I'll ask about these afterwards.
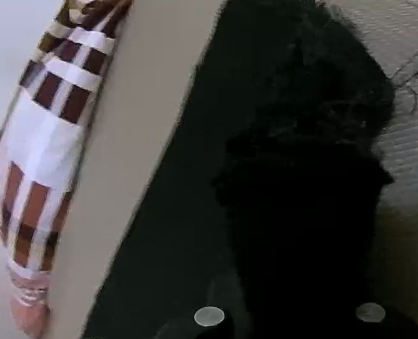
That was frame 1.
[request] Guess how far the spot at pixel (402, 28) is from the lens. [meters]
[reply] roughly 0.115 metres
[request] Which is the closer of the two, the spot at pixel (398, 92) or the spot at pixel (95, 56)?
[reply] the spot at pixel (398, 92)
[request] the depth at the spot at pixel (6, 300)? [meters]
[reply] roughly 0.901 metres
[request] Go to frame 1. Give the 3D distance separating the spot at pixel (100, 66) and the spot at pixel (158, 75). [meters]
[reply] roughly 0.231 metres
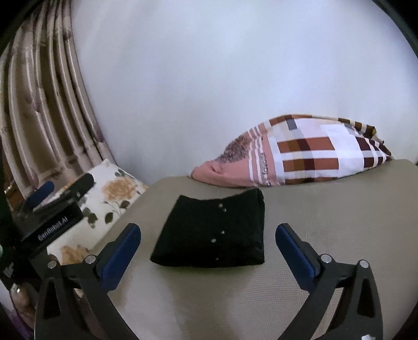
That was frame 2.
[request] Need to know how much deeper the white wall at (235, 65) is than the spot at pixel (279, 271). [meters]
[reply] roughly 0.234 metres
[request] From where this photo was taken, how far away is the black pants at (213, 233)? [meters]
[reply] roughly 0.296 metres
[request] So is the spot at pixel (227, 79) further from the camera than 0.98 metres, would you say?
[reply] no
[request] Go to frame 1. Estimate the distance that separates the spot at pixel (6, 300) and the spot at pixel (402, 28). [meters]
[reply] roughly 1.088 metres
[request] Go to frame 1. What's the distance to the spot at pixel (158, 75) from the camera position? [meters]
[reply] roughly 0.331 metres
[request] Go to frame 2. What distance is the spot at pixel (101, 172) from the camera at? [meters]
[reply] roughly 0.693 metres
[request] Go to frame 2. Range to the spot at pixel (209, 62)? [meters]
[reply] roughly 0.476 metres
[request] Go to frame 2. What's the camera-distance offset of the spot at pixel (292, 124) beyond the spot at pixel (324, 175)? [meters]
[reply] roughly 0.104 metres
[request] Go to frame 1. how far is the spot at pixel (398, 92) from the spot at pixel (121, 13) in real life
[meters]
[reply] roughly 0.495 metres
